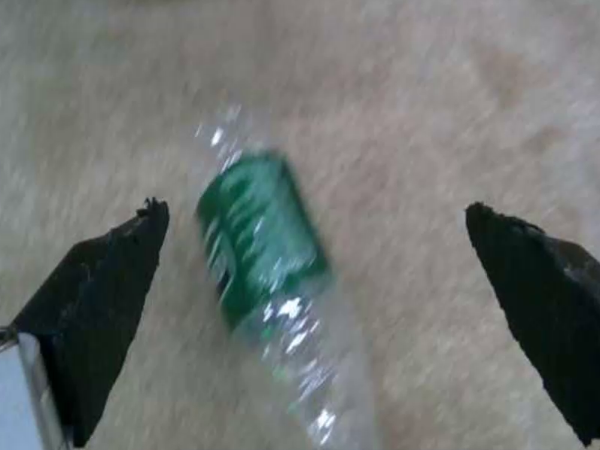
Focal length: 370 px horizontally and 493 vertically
Which object lies further away from the lens, the spot at pixel (594,121) or the spot at pixel (431,390)? The spot at pixel (594,121) is deeper.
Find the distance between the bottle at (266,275) and the camera. About 6.2 in from the camera.
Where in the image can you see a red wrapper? No red wrapper in view, so I can't say.
The spot at pixel (501,104) is how far from the camera? The depth is 12.8 in.
